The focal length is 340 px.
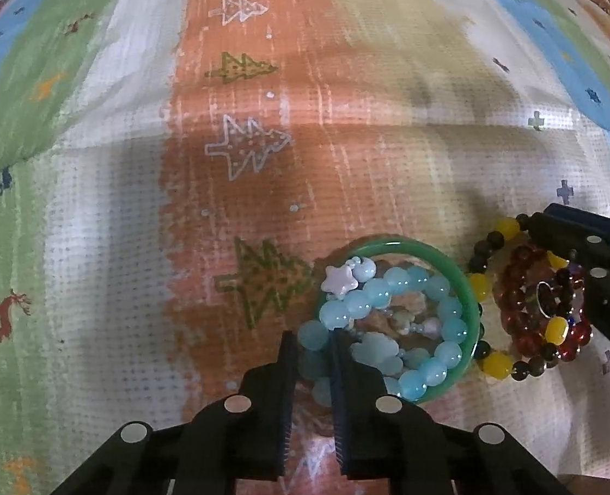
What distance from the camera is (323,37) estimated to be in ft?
0.607

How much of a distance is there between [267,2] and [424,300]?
22.5 cm

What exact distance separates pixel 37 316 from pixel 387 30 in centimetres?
26.8

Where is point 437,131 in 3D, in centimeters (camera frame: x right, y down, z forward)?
(7.2, -6.4, 16.5)

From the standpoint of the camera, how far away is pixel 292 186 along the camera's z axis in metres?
0.148

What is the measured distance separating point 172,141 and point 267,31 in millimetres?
103

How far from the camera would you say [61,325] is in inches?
4.51

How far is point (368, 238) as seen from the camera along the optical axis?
0.470ft

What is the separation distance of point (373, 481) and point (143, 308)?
0.384 feet

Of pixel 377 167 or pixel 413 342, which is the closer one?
pixel 413 342

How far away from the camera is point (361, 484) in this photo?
109 mm

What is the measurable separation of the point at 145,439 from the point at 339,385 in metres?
0.053

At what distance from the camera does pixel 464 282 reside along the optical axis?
134 millimetres

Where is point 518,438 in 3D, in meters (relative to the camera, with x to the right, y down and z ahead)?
(0.102, 0.091, 0.117)

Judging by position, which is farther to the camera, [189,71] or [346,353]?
[189,71]

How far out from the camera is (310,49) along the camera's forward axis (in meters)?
0.180

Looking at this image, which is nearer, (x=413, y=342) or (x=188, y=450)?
(x=188, y=450)

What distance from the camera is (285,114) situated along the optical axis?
160 millimetres

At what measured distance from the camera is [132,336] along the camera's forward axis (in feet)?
0.383

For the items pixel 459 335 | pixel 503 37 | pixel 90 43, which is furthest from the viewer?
pixel 503 37

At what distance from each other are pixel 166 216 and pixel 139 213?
0.044 ft

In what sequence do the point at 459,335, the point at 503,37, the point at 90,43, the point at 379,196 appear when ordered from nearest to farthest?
the point at 459,335 → the point at 379,196 → the point at 90,43 → the point at 503,37

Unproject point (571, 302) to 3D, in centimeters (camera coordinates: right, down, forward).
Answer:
(13.5, 2.6, 12.8)
